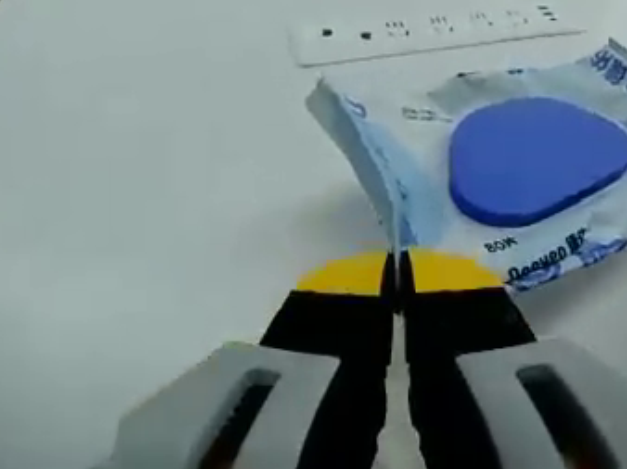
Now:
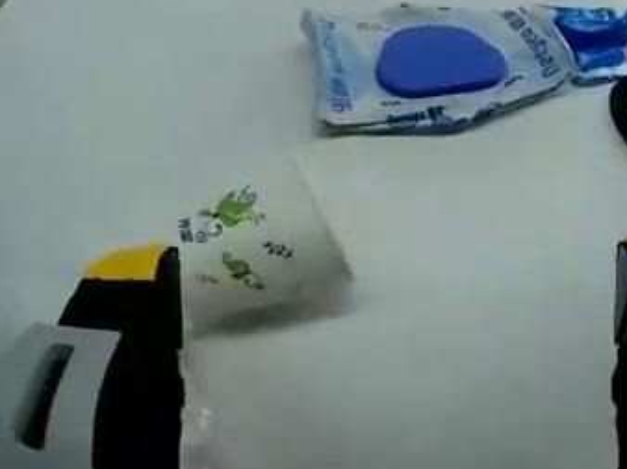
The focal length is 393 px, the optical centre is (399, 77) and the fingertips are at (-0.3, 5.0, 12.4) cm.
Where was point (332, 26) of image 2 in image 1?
[366, 115]
